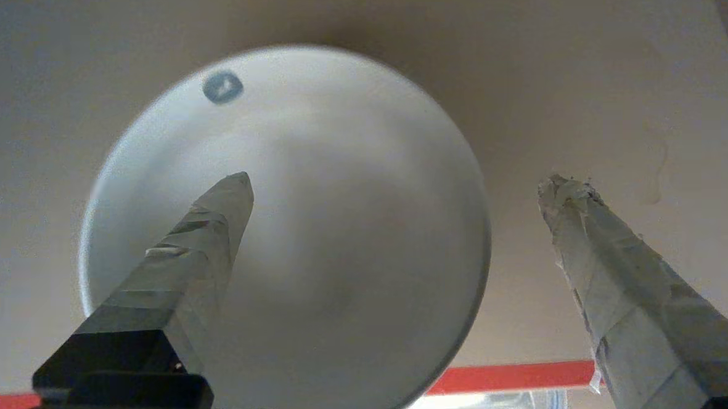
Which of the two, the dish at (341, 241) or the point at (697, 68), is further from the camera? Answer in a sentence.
The point at (697, 68), it's more distant.
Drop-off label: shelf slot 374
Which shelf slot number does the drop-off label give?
Shelf slot 374
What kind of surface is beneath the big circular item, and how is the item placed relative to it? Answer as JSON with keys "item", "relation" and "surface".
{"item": "big circular item", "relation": "on", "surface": "plain brownish-grey tabletop"}
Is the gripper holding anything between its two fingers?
No, the gripper's fingers are open and nothing is gripped between them.
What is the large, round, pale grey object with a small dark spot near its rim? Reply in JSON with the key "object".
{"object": "a shallow dish or lid"}
